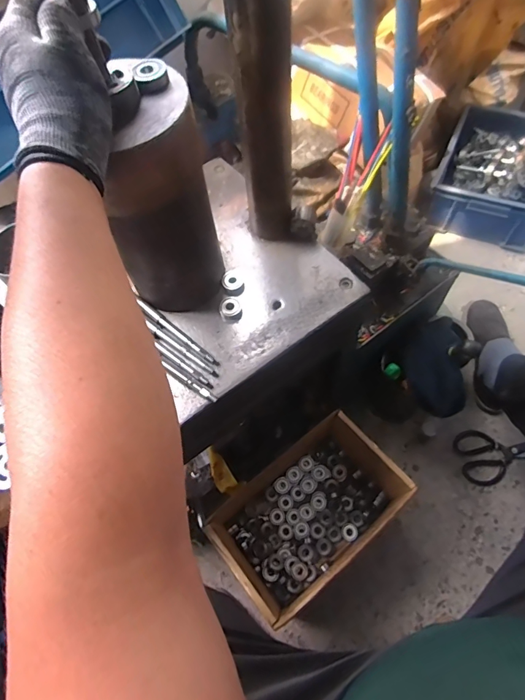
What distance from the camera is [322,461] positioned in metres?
0.843

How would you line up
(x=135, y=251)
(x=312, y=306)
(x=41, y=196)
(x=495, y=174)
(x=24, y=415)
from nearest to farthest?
(x=24, y=415), (x=41, y=196), (x=135, y=251), (x=312, y=306), (x=495, y=174)

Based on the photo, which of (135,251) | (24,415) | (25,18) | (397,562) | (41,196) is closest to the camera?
(24,415)

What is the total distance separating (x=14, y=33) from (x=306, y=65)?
0.489 meters

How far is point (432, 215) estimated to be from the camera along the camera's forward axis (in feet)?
3.852

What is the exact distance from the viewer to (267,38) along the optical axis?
1.311ft

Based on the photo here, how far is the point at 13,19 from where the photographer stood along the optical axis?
0.273m

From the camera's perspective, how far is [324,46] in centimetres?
97.3

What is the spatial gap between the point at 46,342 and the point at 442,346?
28.38 inches

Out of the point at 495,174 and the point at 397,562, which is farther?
the point at 495,174

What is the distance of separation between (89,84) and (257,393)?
604 millimetres

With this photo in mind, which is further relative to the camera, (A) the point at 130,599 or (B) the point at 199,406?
(B) the point at 199,406

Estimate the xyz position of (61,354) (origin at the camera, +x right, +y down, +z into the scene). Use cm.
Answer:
(-9.9, 0.2, 19.8)

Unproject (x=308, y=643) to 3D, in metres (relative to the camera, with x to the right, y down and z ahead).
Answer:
(0.082, 0.525, 0.718)

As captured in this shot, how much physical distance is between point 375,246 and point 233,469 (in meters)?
0.518

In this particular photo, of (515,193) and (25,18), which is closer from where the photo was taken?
(25,18)

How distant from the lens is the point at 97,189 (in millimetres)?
289

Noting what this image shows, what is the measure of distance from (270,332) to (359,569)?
54.2 cm

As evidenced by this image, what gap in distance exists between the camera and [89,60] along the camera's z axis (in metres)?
0.282

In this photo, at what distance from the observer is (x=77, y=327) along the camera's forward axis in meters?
0.208

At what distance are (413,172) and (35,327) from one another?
45.56 inches

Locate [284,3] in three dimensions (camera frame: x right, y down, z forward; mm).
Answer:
(21, -330, 383)

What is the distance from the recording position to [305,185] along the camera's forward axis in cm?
75.1
